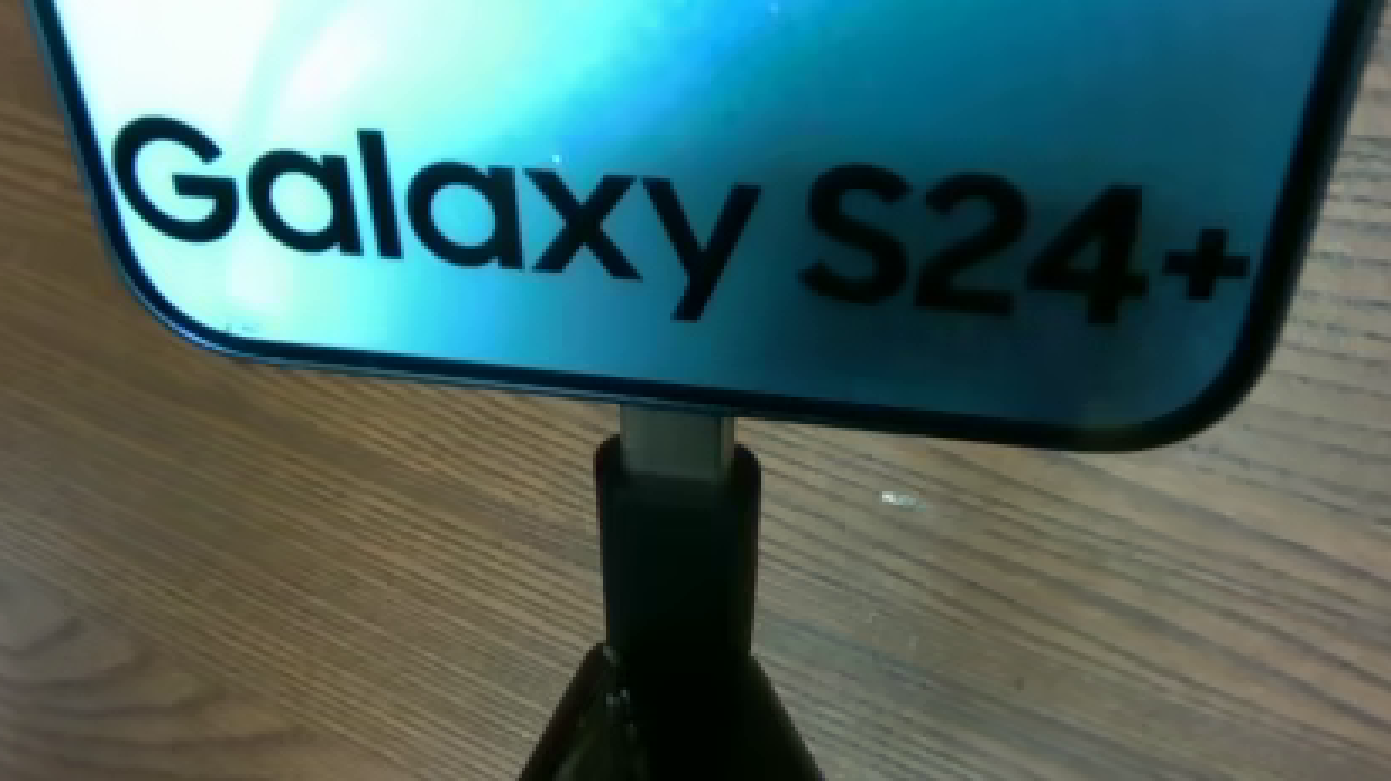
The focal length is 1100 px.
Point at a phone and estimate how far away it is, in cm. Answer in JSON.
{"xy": [729, 58], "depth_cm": 5.9}
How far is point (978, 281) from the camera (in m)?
0.063
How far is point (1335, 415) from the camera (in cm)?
27.2
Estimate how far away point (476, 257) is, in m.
0.067
